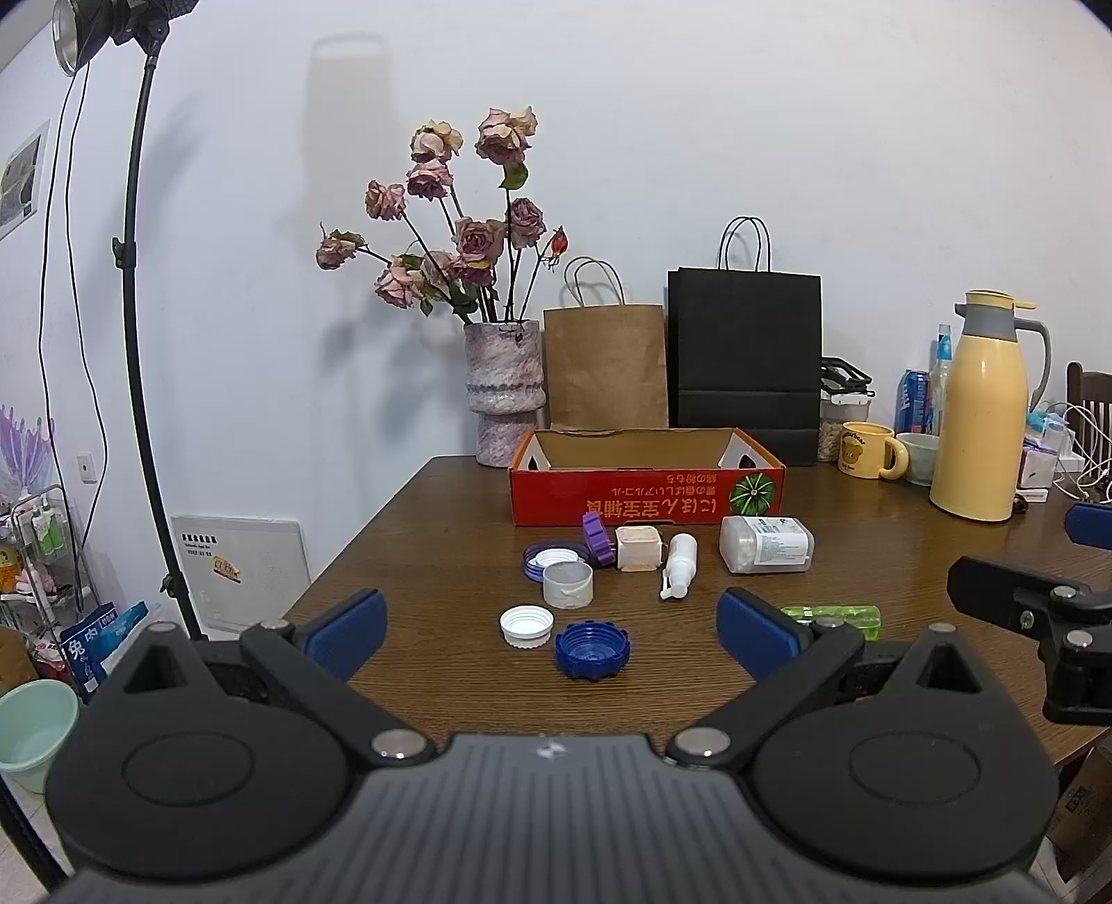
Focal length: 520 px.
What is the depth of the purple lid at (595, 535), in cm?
50.2
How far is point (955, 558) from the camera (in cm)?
45.9
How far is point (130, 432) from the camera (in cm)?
103.3
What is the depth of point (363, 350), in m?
0.950
